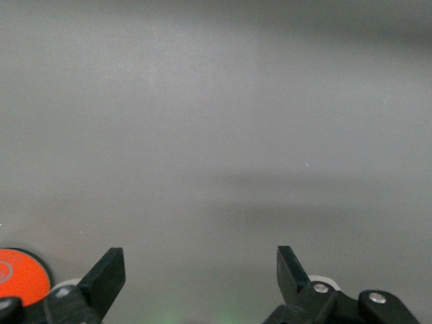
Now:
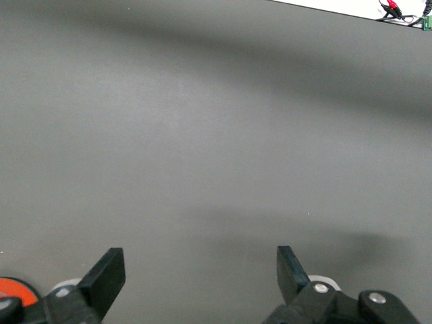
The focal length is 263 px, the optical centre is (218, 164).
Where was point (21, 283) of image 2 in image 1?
[24, 252]
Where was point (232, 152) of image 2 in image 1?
[219, 104]
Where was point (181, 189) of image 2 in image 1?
[169, 148]
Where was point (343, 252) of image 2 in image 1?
[346, 202]
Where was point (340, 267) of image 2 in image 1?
[343, 218]
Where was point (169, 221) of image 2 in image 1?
[160, 183]
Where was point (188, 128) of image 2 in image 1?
[169, 81]
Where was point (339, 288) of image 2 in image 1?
[342, 239]
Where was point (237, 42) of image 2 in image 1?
out of view
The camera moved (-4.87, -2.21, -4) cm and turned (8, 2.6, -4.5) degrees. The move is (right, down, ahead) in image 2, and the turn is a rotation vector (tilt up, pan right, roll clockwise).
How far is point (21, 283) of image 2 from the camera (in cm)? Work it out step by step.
Same point in image 1: (24, 252)
Lens distortion: small
With the camera's turn undone = (24, 252) rotated by (-8, -2.6, 4.5) degrees = (-15, 281)
Disparity in x = -15 - 21 = -36 px
Pixels from centre = -15 - 218 = -233 px
Depth = (focal length * move right - pixels from centre * move ahead) / disparity = (263 * (-4.87) - (-233) * (-4)) / (-36) = (-1280.81 - 932) / (-36) = -2212.81 / (-36) = 61.5 cm
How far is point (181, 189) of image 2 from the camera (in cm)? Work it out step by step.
Same point in image 1: (169, 148)
Lens distortion: small
With the camera's turn undone = (169, 148) rotated by (-8, -2.6, 4.5) degrees = (156, 180)
Disparity in x = 156 - 181 = -25 px
Pixels from centre = 156 - 218 = -62 px
Depth = (focal length * move right - pixels from centre * move ahead) / disparity = (263 * (-4.87) - (-62) * (-4)) / (-25) = (-1280.81 - 248) / (-25) = -1528.81 / (-25) = 61.2 cm
